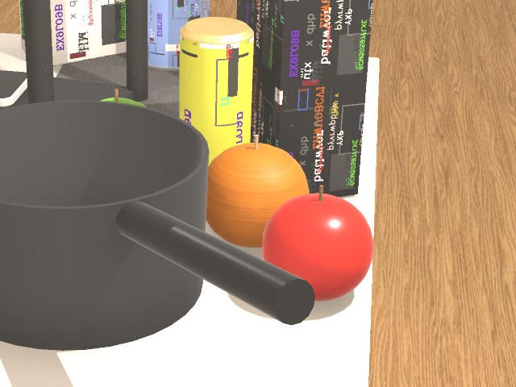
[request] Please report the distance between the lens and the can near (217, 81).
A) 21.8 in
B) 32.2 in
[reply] B)
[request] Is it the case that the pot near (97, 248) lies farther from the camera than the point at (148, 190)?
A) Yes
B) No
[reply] B)
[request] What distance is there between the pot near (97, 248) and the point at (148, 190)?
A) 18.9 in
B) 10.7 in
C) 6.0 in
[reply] C)
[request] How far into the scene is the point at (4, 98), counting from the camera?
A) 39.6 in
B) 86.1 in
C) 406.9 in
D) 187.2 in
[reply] A)
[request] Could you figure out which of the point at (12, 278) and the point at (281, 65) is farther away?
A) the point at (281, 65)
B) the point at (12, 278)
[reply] A)
